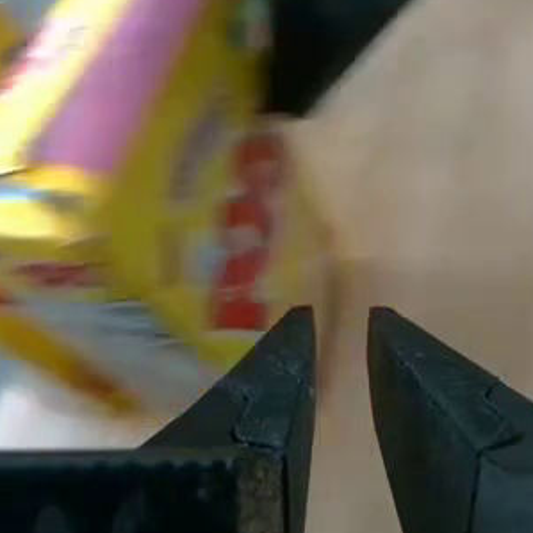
[request] Tell me how wide the yellow box near column 114, row 204 is.
[1] 0.141 metres
[2] 0.078 metres
[3] 0.043 metres
[4] 0.255 metres
[reply] [2] 0.078 metres
